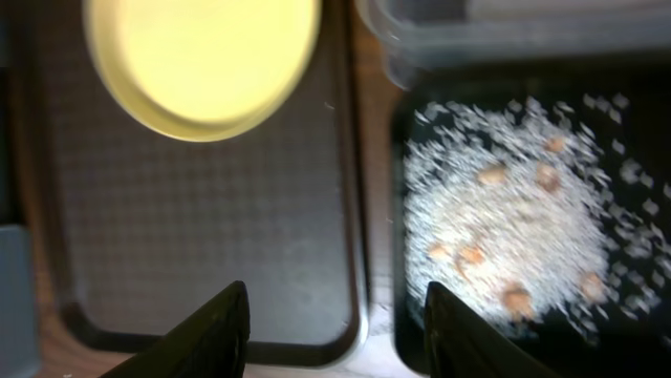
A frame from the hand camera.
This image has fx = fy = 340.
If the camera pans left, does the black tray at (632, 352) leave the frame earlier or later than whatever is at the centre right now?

earlier

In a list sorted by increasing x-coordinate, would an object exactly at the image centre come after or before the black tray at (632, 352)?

before

